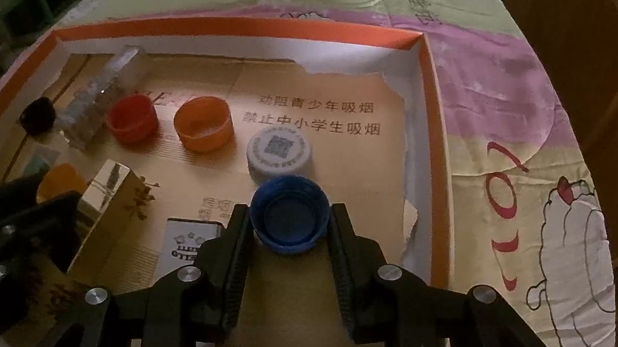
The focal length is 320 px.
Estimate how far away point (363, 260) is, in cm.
8.6
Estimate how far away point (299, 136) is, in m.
0.14
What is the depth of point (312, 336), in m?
0.10
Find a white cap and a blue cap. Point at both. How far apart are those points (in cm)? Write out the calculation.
White cap: pixel (280, 153), depth ≈ 13.5 cm
Blue cap: pixel (290, 219), depth ≈ 11.8 cm
Difference in the image plane ≈ 2.5 cm
Depth difference = 13.5 − 11.8 = 1.7 cm
Distance = √(difference in the image plane² + depth difference²) = √(2.5² + 1.7²) = 3.0 cm
